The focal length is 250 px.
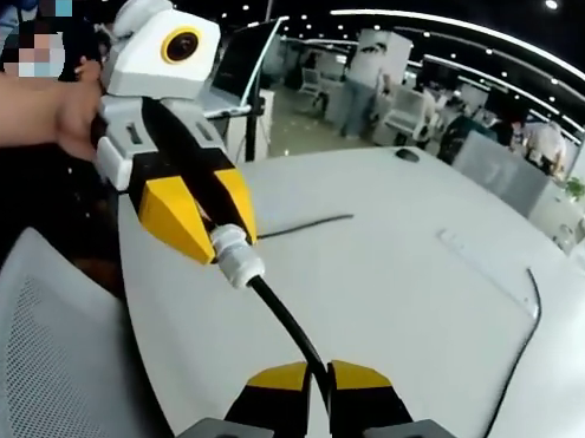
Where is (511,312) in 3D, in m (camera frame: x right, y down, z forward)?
(0.409, 0.166, 0.310)

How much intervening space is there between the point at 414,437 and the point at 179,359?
0.268 metres

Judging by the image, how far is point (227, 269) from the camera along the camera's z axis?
0.376ft

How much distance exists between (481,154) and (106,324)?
1302mm

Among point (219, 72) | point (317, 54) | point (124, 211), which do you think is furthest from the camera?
point (317, 54)

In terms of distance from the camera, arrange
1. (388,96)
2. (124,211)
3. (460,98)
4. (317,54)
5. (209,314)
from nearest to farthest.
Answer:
(209,314) < (124,211) < (388,96) < (460,98) < (317,54)

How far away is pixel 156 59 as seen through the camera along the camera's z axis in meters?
0.129

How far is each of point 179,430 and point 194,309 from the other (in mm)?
155

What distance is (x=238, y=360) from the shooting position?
24.0 cm

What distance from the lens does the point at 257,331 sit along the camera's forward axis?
0.274 meters

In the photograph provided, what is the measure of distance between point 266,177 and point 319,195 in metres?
0.137

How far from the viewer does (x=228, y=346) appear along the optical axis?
0.828 ft

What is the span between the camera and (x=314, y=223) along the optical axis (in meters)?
0.463

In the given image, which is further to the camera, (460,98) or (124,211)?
(460,98)

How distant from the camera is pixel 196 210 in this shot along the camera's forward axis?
0.123 metres

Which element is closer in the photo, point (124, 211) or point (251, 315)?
point (251, 315)

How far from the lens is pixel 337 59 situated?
4.214 metres

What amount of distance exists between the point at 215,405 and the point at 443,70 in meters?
3.849

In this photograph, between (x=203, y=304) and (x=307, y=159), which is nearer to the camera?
(x=203, y=304)

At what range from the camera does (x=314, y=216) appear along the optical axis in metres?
0.483

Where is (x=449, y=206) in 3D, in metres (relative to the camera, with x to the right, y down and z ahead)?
(0.447, -0.046, 0.616)

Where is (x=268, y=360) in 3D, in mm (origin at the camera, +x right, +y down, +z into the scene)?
(-29, 155, 244)

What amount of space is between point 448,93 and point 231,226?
3848mm
